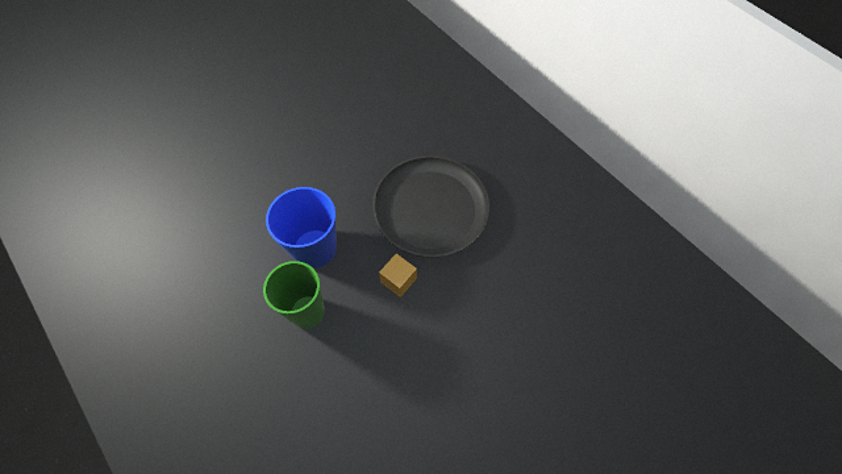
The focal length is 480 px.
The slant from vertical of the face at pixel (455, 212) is 90°.
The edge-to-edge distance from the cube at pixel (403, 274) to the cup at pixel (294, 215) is 0.075 m.
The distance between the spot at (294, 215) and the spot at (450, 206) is 0.232 m.
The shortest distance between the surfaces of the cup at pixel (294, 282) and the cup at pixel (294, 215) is 0.018 m.
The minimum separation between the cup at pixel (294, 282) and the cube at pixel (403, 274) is 0.081 m.
